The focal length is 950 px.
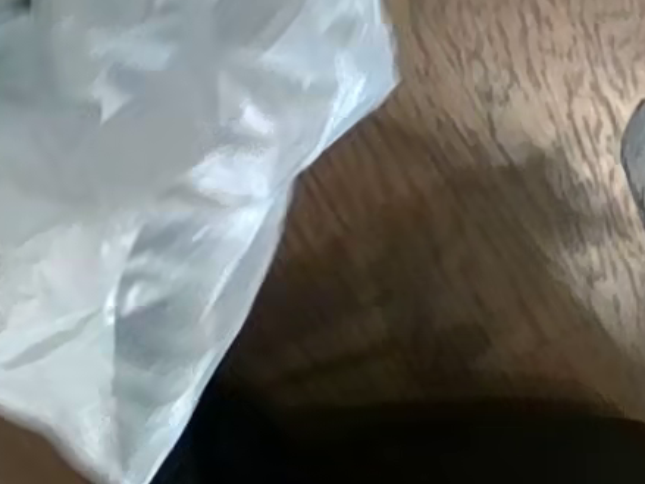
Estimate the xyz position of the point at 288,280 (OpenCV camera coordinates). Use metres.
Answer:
(-0.023, 0.023, 0.575)

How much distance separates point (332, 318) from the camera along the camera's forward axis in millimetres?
595

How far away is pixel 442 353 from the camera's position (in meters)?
0.616

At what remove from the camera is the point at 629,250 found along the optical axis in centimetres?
58.1

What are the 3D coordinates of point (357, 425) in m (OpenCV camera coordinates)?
(0.020, 0.121, 0.643)

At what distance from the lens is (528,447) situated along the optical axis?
0.602 metres

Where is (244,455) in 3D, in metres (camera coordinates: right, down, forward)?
(-0.048, 0.125, 0.565)

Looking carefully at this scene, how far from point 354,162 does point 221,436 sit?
7.05 inches

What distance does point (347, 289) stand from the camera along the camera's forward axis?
582 millimetres

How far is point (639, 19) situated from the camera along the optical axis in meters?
0.503

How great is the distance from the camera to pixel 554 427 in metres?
0.631

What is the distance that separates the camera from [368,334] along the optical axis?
604 mm

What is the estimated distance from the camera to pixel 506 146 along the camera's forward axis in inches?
21.11

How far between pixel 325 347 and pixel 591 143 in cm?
20.1
